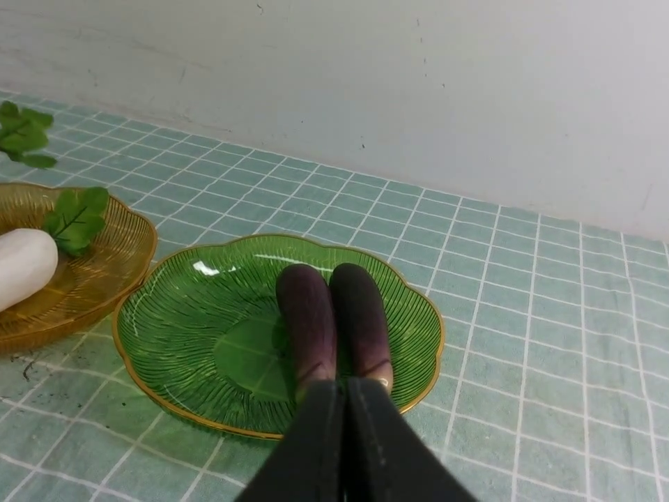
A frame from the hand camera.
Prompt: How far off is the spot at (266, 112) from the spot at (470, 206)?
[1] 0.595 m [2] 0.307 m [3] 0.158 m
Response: [2]

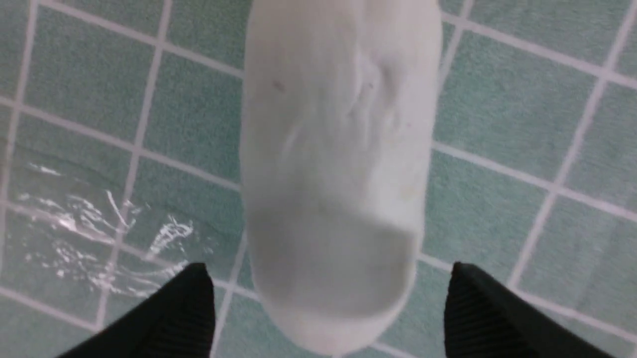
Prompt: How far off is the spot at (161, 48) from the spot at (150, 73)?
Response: 0.010 m.

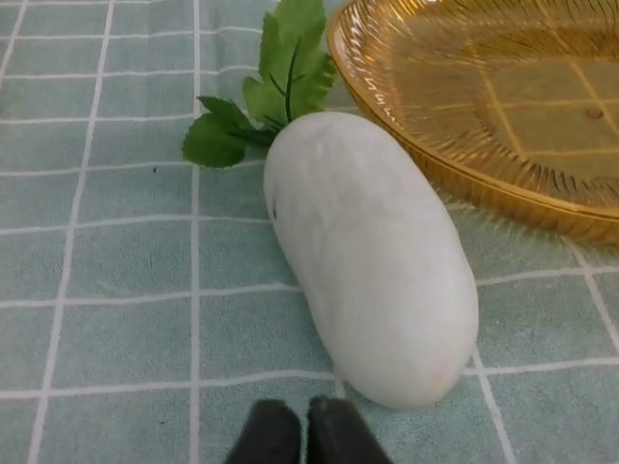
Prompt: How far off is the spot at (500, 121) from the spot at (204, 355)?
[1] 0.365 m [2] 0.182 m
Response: [2]

